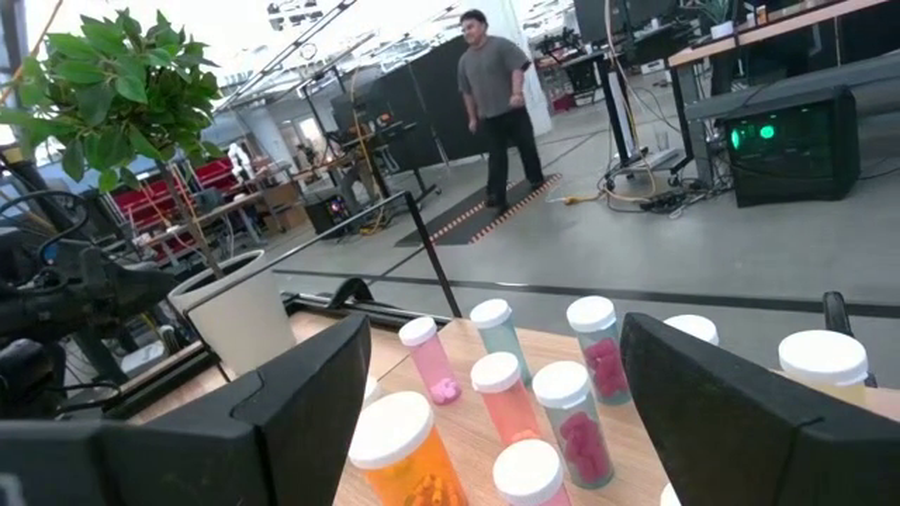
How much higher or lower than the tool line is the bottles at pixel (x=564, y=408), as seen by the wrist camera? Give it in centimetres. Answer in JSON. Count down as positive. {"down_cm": 8.2}
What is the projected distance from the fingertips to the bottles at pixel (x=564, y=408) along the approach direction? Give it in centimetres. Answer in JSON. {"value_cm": 7.5}
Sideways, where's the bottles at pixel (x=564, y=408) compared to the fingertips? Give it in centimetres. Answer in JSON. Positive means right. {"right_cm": 3.8}
